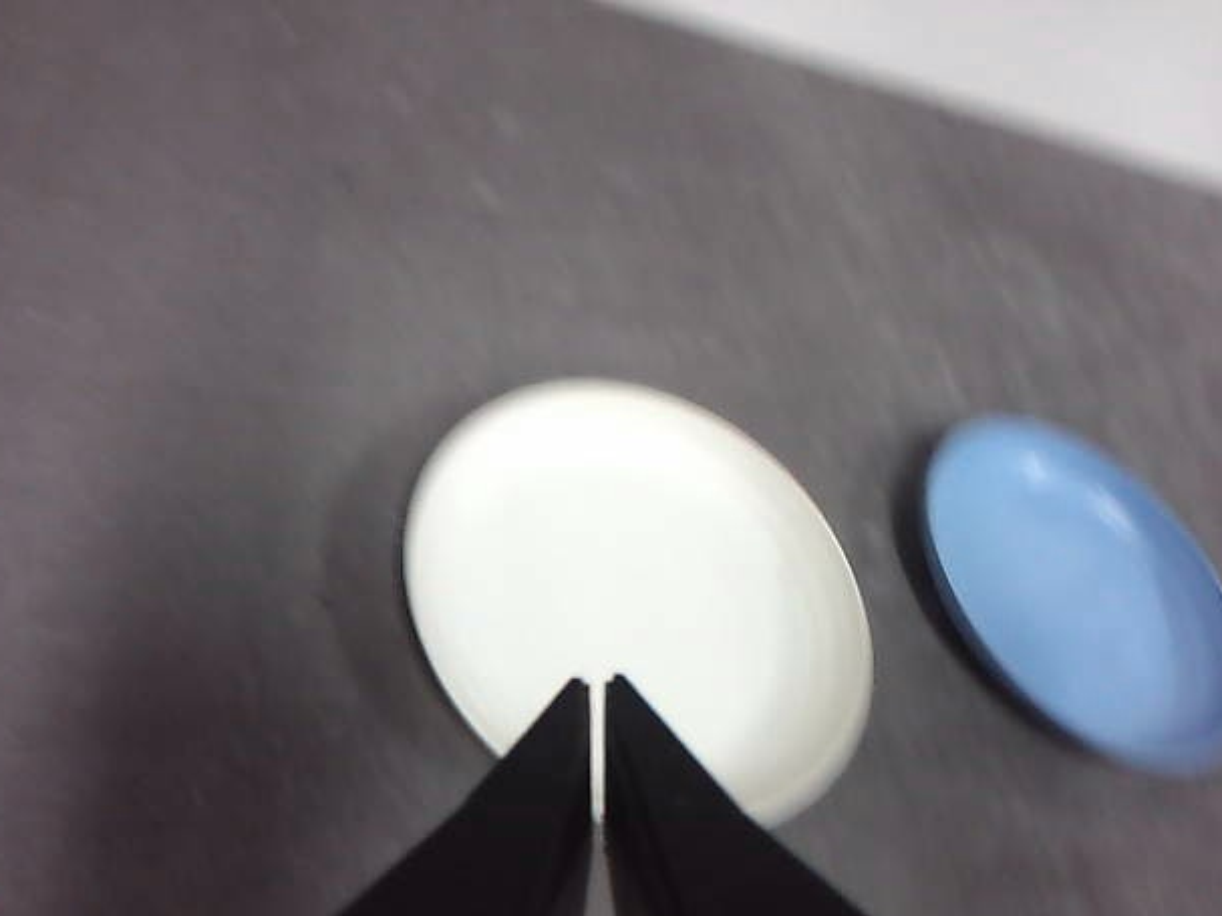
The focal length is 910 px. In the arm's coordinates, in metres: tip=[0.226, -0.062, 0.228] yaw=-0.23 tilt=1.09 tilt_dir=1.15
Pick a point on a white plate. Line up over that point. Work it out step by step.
White plate: pixel (598, 528)
Spot straight below the gripper: below the picture
Gap right in the picture ≈ 0.071 m
Gap up in the picture ≈ 0.189 m
Picture right, in the arm's axes = (cos(yaw), sin(yaw)) = (cos(-0.23), sin(-0.23)) = (0.974, -0.228)
Picture up, in the arm's axes = (-sin(yaw), cos(yaw)) = (0.228, 0.974)
Move = gap right × picture right + gap up × picture up = 0.071 × (0.974, -0.228) + 0.189 × (0.228, 0.974) = (0.112, 0.168) m
Target = tip + move = (0.226, -0.062) + (0.112, 0.168) = (0.338, 0.106) m
Distance to move = √(0.112² + 0.168²) = 0.202 m
Already lined up (within 0.02 m)? 0.202 ≥ 0.02, so no
